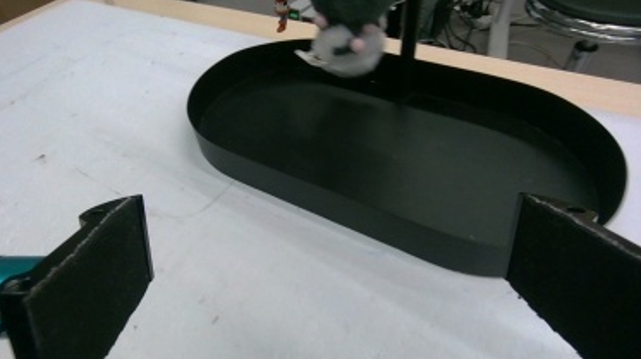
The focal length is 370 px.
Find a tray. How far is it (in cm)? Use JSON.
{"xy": [404, 150], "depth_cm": 27.3}
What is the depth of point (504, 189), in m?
0.240
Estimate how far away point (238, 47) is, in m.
0.406
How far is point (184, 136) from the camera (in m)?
0.310
